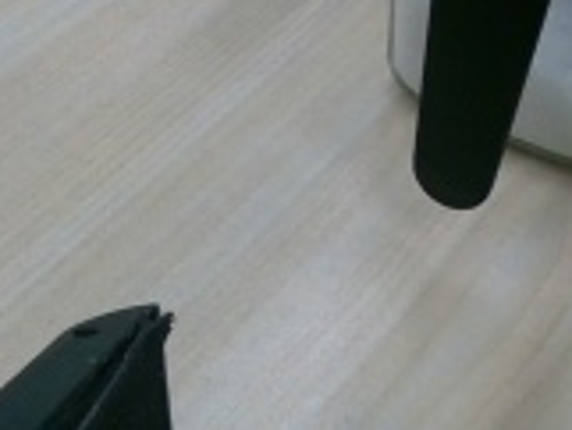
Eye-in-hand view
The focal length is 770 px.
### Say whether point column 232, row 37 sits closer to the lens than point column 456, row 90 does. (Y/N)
N.

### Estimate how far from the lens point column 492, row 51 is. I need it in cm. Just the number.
11.9

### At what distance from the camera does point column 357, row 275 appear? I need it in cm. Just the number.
15.7

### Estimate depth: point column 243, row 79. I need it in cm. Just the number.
19.5

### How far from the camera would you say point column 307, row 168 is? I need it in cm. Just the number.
17.6

